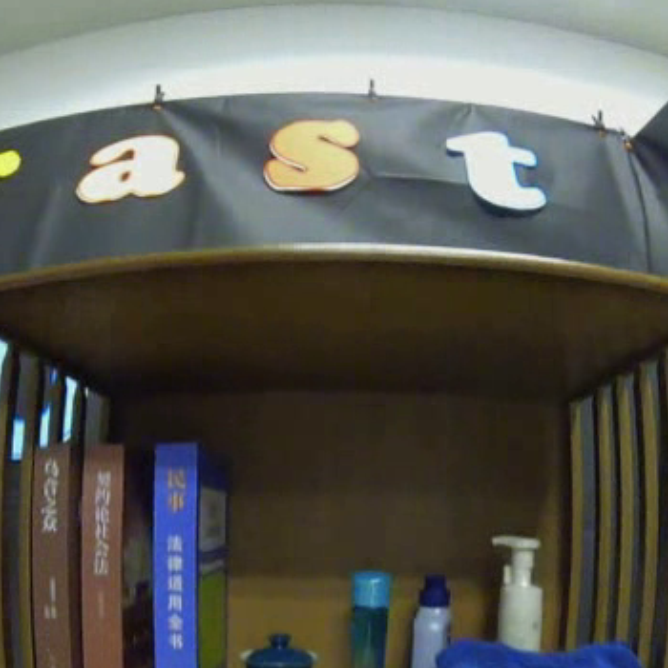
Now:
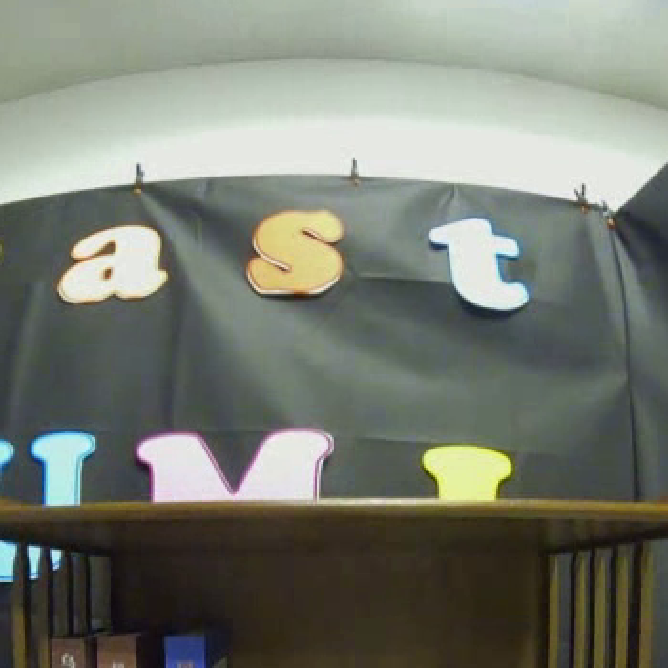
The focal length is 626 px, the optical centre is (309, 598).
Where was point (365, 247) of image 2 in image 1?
[381, 151]
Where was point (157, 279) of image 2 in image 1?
[175, 179]
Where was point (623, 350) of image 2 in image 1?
[644, 253]
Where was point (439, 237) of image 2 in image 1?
[456, 146]
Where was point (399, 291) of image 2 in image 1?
[416, 189]
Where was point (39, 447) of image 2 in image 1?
hidden
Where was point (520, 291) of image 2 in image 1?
[538, 194]
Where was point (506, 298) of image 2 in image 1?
[524, 199]
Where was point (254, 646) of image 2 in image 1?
[256, 486]
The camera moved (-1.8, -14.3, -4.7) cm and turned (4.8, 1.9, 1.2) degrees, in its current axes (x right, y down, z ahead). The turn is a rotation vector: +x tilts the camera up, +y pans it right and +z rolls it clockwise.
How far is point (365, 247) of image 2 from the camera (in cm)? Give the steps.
In image 1: (381, 151)
Lens distortion: too large to triangulate
Estimated depth ≈ 110.8 cm
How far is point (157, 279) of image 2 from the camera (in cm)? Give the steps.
In image 1: (175, 179)
Lens distortion: too large to triangulate
Estimated depth ≈ 110.4 cm
